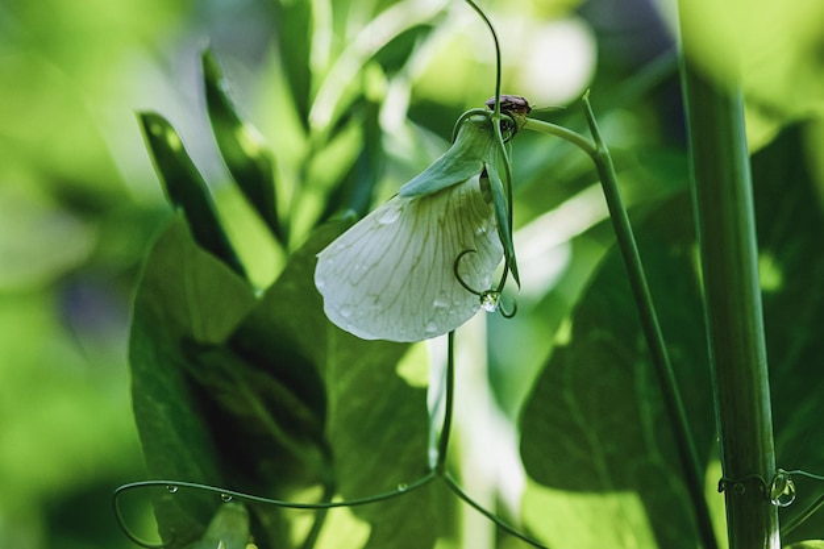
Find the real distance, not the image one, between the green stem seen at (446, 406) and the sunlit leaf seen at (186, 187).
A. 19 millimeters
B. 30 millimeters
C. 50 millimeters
C.
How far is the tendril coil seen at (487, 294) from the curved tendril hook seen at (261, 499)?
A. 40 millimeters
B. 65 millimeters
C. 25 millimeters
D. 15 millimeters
A.
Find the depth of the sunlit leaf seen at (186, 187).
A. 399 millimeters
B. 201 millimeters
B.
